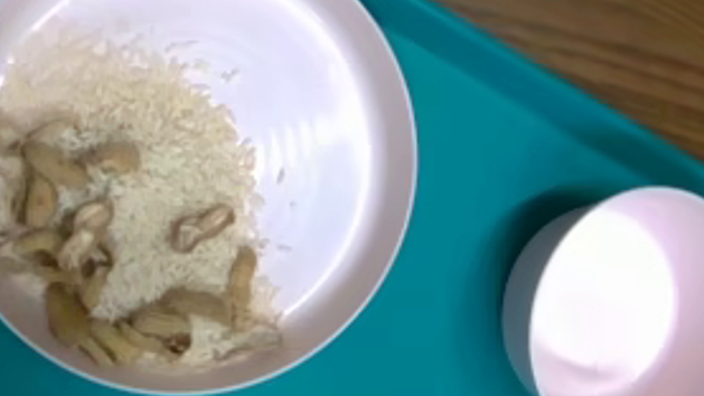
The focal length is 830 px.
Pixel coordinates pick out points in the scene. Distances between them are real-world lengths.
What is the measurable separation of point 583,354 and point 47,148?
26.0cm

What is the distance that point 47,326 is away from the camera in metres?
0.311

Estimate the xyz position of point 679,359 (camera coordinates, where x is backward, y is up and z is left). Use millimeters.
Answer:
(-398, -77, -155)

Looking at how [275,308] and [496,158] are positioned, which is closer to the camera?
[275,308]

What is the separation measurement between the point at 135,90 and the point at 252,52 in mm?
51

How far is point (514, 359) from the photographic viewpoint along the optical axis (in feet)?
1.191

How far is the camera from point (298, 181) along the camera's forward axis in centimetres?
34.8

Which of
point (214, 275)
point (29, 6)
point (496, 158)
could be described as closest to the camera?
point (29, 6)

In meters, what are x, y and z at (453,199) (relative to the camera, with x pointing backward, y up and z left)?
(-0.377, -0.001, -0.046)

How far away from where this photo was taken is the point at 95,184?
310 millimetres

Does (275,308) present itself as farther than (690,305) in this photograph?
No

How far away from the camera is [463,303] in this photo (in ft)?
1.249

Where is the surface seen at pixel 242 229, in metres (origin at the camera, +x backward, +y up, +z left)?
(-0.338, -0.013, 0.045)

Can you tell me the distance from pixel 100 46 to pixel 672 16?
0.275 m

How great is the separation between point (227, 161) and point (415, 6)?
105 mm

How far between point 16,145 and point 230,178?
83 millimetres

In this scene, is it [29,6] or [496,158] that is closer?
[29,6]

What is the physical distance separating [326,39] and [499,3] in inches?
3.57

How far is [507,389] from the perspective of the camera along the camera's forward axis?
38.9 centimetres

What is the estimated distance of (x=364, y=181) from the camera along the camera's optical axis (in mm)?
354

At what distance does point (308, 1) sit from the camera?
13.32 inches

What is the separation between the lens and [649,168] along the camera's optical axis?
404 mm

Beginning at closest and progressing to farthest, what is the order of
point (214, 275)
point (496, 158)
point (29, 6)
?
point (29, 6), point (214, 275), point (496, 158)
